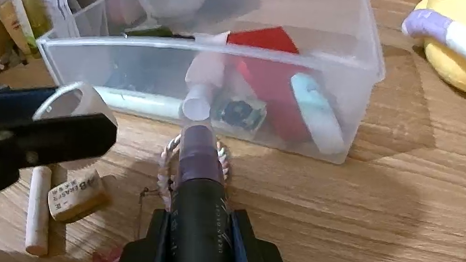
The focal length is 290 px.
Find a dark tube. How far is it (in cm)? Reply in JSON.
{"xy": [202, 212], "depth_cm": 10.8}
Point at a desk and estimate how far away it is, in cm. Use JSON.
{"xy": [412, 212], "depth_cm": 13.9}
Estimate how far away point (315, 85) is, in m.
0.140
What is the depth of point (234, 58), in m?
0.150
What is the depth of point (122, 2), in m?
0.287
